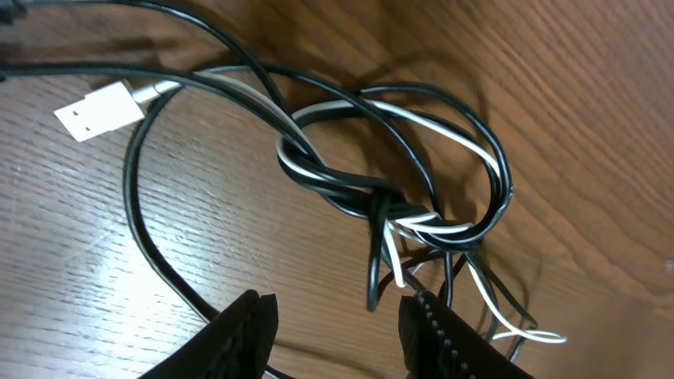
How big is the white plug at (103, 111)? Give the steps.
Physical size ≈ 2.9 cm
Edges: (67, 128), (133, 98)
Apparent size = √((133 - 67)² + (128 - 98)²) = 72 px
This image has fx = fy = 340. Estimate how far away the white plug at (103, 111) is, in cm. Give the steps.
Depth = focal length · physical size / apparent size = 340 · 2.9 / 72 = 13.7 cm
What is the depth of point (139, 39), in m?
0.131
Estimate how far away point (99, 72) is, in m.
0.129
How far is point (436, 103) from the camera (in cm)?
18.2
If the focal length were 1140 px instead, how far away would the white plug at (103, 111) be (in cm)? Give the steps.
Depth = focal length · physical size / apparent size = 1140 · 2.9 / 72 = 45.9 cm
